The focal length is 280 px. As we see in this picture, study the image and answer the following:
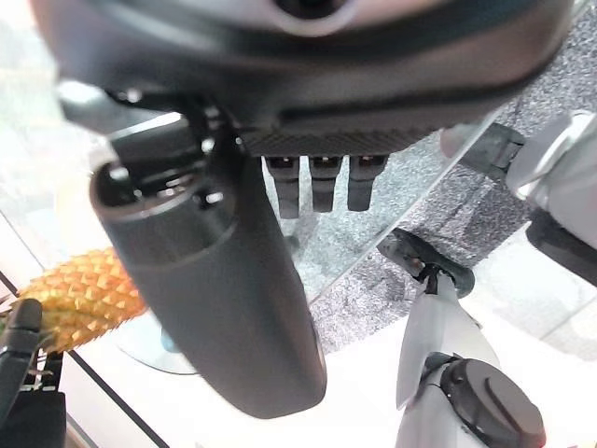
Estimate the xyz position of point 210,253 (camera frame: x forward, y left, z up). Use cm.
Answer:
(6.2, 1.9, -0.5)

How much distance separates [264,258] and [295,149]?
2.9 cm

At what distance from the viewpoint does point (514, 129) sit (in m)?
0.543

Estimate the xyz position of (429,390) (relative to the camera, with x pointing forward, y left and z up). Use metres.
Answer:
(0.249, -0.119, -0.140)

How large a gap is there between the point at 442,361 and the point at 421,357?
20 millimetres

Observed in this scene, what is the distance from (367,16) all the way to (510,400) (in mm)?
310

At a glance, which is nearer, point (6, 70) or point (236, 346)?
point (236, 346)

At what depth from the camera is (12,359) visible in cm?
20.6

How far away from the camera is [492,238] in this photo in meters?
0.614

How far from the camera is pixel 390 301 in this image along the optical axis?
28.99 inches

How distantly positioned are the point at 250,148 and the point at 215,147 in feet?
0.042

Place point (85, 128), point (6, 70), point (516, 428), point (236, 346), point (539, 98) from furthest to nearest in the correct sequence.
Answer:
point (539, 98)
point (6, 70)
point (516, 428)
point (236, 346)
point (85, 128)

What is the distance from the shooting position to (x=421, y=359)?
0.290 m

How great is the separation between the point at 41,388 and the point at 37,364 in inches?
0.83

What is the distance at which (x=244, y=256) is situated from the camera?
6.9 cm

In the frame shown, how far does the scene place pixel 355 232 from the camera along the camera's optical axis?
244 mm

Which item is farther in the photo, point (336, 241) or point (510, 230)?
point (510, 230)

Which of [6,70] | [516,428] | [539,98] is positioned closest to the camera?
[516,428]

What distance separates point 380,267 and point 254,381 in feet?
2.191

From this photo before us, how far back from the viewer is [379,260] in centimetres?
71.6

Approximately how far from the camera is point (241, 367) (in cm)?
8.8

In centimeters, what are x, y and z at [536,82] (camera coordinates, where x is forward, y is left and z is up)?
(49.9, -43.4, 27.0)

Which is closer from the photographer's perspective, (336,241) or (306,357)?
(306,357)
